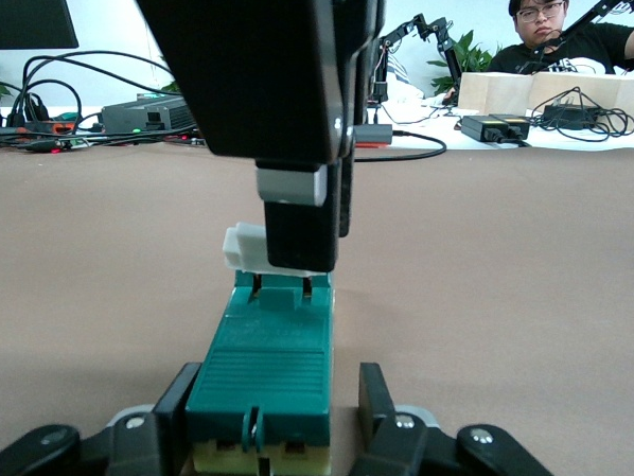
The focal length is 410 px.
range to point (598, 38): 149.6 cm
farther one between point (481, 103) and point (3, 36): Point (481, 103)
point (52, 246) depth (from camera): 30.0 cm
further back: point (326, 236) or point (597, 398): Point (597, 398)
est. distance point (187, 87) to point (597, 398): 18.4 cm
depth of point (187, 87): 10.2 cm
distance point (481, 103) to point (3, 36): 96.3 cm
